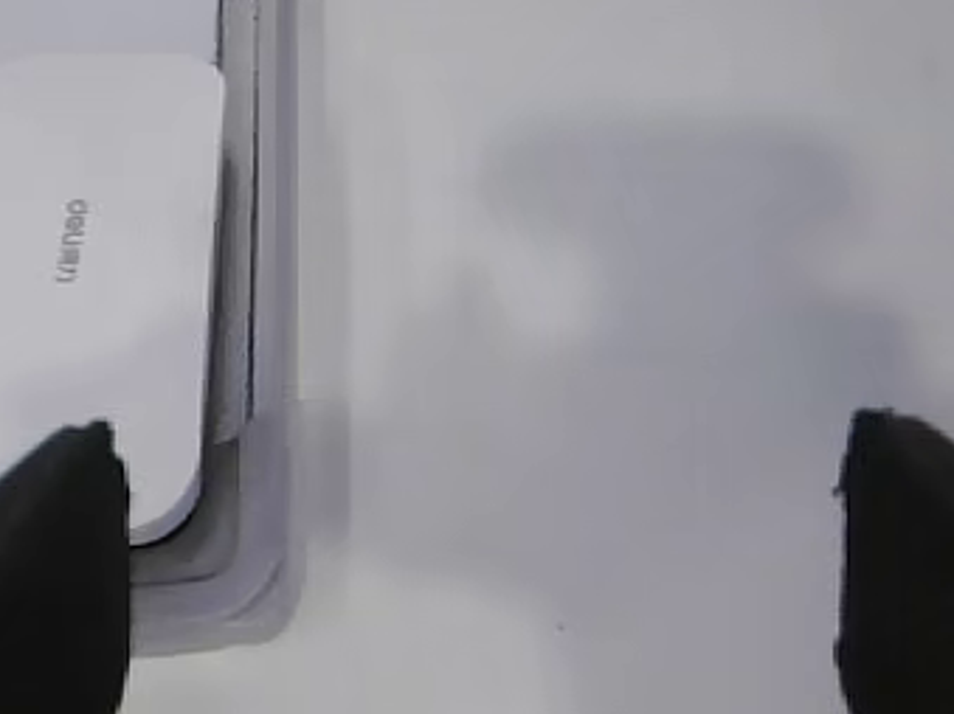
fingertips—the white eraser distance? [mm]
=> Roughly 201 mm.
